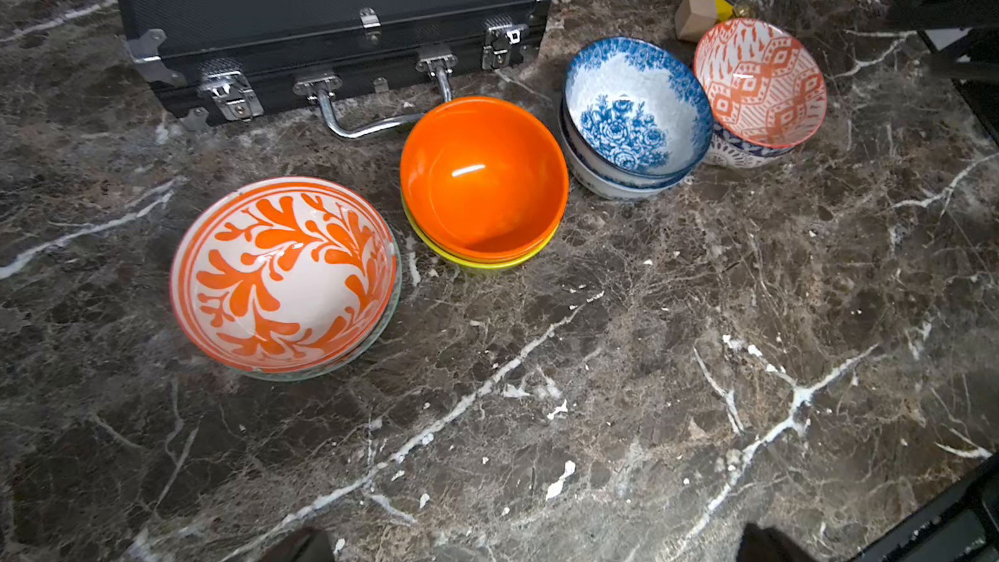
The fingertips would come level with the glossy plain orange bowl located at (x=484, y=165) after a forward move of 0.264 m.
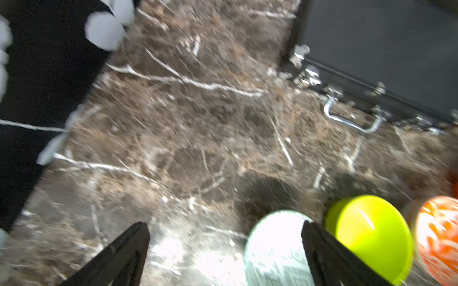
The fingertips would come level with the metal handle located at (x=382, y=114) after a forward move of 0.211 m.
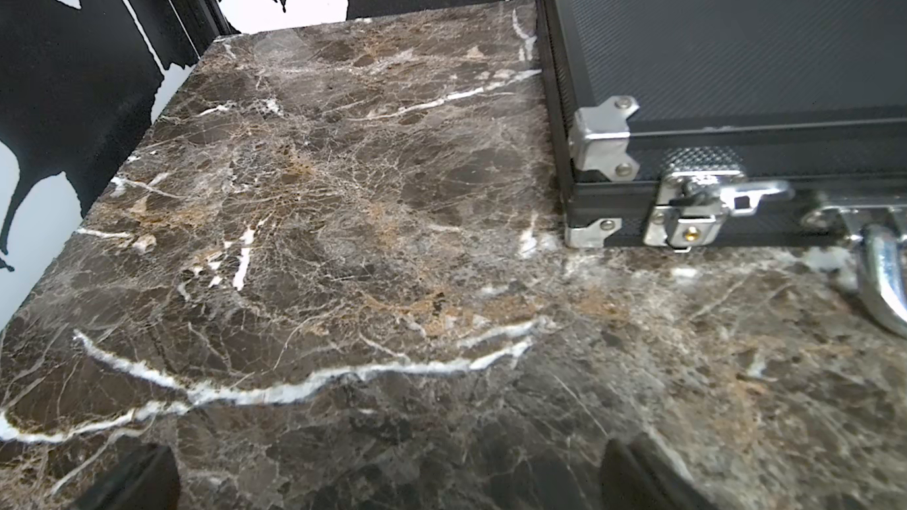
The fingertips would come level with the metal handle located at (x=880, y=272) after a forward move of 0.066 m.
